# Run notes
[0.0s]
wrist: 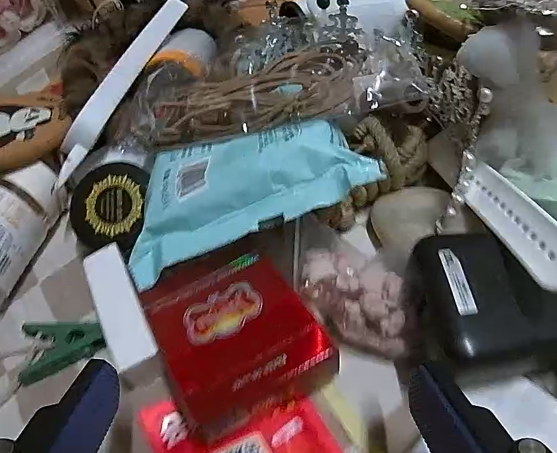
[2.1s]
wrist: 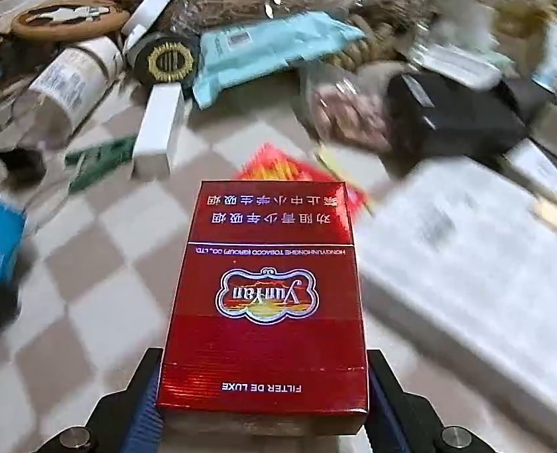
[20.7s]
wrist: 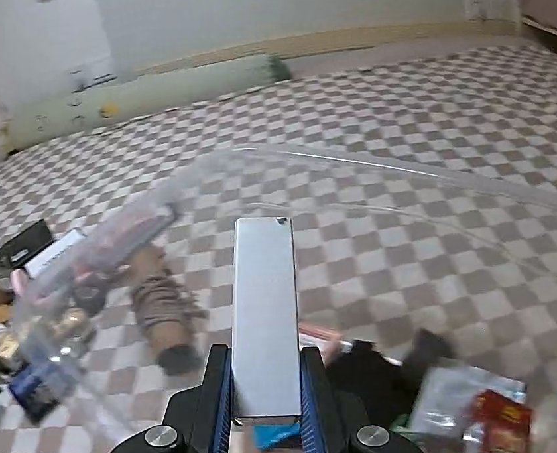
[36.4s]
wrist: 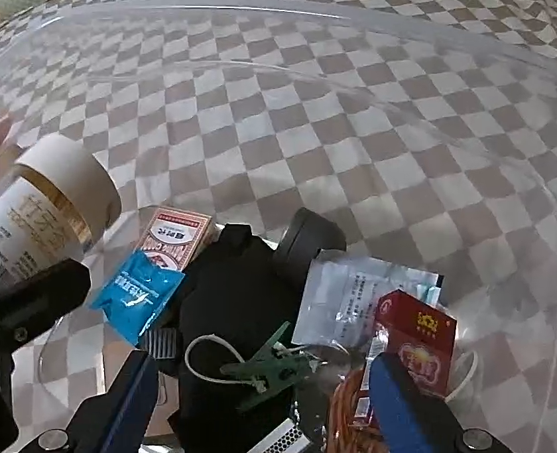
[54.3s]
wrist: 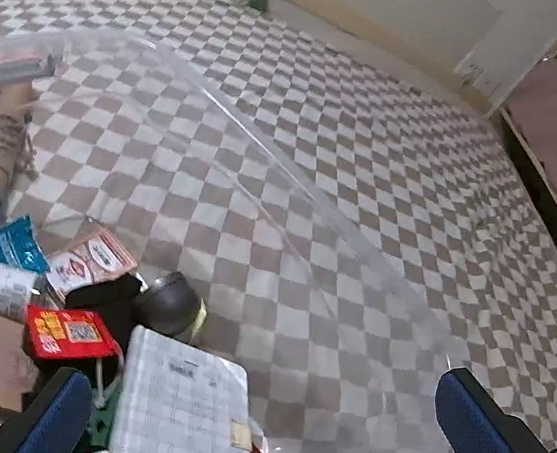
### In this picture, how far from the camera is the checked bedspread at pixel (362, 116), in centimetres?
Around 86.0 cm.

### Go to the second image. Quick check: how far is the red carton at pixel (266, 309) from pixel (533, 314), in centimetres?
Around 11.2 cm.

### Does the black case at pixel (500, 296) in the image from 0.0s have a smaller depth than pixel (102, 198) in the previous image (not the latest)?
Yep.

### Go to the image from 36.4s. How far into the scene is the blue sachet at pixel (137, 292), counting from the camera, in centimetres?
Around 30.4 cm.

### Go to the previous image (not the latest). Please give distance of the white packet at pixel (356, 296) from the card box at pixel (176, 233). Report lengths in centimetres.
Around 16.7 cm.

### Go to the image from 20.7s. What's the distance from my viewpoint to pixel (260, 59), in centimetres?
Around 114.5 cm.

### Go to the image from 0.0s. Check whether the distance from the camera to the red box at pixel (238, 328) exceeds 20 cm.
Nope.

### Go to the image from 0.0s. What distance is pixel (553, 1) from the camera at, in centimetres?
Around 34.8 cm.

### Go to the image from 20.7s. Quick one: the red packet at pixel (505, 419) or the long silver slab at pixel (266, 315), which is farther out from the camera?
The red packet.

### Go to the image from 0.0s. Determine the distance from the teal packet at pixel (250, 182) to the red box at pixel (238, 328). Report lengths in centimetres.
Around 5.5 cm.

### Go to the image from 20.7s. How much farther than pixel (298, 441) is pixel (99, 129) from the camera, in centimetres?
Around 81.3 cm.

